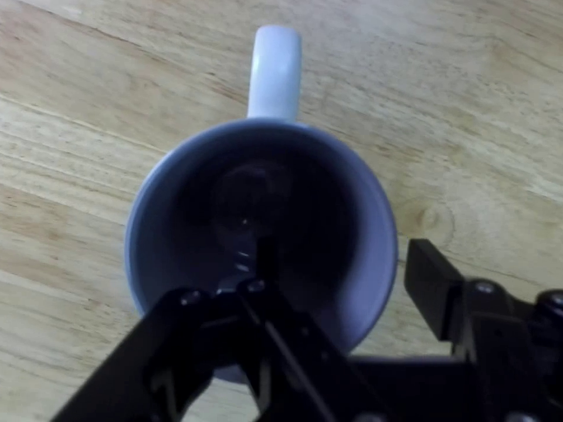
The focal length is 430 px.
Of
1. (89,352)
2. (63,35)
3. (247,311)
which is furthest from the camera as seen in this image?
(89,352)

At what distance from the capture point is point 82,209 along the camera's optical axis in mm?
254

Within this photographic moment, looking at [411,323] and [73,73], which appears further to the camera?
[411,323]

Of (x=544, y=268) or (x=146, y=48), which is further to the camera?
(x=544, y=268)

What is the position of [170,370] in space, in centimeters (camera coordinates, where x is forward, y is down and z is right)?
(9.6, 3.6, -2.5)

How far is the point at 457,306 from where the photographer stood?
128mm

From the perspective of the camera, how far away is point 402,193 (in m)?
0.263

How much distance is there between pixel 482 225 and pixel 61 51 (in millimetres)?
269

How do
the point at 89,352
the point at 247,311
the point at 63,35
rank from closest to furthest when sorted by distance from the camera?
the point at 247,311 → the point at 63,35 → the point at 89,352

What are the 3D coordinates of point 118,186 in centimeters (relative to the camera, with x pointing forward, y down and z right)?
(25.3, -1.4, -9.7)

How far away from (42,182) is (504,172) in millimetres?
276

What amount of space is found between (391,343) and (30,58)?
0.904 feet

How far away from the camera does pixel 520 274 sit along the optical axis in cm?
27.4

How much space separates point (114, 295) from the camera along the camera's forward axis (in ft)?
0.860

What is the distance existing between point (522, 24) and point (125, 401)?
28.0 centimetres

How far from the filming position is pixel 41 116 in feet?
0.804

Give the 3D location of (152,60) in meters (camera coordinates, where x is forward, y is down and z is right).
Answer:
(0.244, -0.086, -0.074)

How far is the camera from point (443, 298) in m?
0.135

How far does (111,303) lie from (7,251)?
0.069 m

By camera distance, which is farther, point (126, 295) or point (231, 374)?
point (126, 295)

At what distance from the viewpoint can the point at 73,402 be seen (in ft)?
0.265

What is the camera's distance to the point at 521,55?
0.838 ft

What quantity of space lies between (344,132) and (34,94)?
0.593 feet
